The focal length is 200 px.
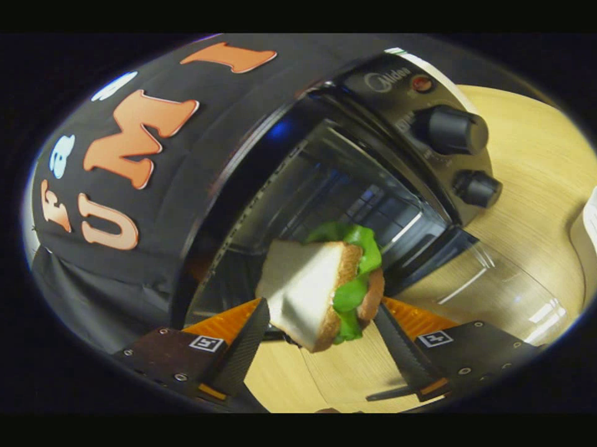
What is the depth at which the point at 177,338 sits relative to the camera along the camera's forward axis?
6.5cm

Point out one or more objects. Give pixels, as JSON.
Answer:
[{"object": "wooden table", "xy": [536, 174]}, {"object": "sandwich", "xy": [319, 285]}]

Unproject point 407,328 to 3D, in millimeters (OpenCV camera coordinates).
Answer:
(67, 58, 82)

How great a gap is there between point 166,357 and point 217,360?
0.081ft

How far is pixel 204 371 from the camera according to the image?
0.158ft

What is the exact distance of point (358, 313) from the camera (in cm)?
11.0

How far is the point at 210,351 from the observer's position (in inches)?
2.44

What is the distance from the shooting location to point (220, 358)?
62 millimetres

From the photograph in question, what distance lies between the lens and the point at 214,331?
0.087 metres

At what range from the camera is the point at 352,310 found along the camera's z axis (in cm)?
11.1

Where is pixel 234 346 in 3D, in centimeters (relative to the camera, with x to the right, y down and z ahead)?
(-3.0, 6.0, 7.6)

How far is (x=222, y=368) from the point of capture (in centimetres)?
5.7
